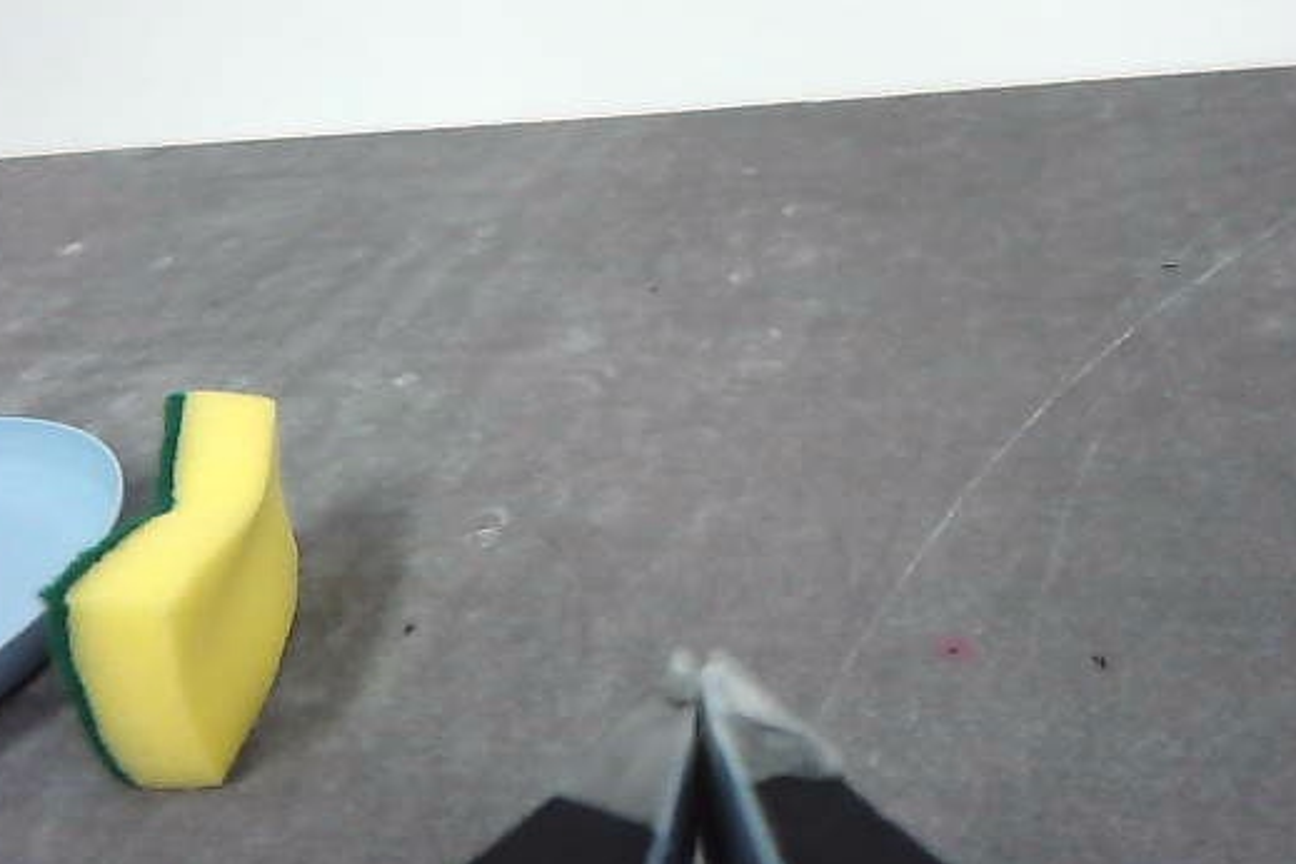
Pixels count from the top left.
<question>How long is the sponge located at (173, 613) from one end to the other? Answer in a sentence.</question>
<answer>The estimated length of the sponge located at (173, 613) is 10.8cm.</answer>
<question>Work out how far the sponge located at (173, 613) is from the camera's viewpoint. Answer in a sentence.</question>
<answer>From the lens, the sponge located at (173, 613) is about 26.2cm away.</answer>
